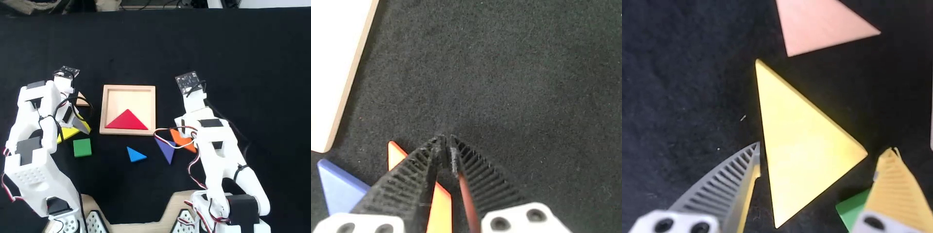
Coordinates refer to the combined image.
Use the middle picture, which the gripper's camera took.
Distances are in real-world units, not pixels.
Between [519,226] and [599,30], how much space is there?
13.4cm

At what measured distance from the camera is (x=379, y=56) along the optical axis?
0.447ft

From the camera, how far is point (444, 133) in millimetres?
142

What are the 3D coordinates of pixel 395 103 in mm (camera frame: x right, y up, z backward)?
(-42, 8, -139)

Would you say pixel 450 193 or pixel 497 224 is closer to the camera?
pixel 497 224

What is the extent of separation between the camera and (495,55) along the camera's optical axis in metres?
0.142

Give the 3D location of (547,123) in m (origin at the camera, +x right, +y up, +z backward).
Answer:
(0.051, -0.005, -0.148)

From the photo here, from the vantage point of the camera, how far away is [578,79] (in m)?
0.148

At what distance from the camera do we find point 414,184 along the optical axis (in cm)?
9.4

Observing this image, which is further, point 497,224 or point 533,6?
point 533,6

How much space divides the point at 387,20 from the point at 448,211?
0.117 metres

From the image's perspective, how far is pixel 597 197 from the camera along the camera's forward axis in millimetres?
153

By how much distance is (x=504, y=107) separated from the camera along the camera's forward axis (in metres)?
0.145

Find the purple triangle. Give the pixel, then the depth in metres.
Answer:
(339, 188), 0.129 metres

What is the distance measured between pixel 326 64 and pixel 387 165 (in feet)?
0.221

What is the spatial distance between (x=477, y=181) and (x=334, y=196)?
0.278 ft

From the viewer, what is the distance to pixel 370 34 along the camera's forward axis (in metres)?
0.135

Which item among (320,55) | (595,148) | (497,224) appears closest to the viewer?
(497,224)
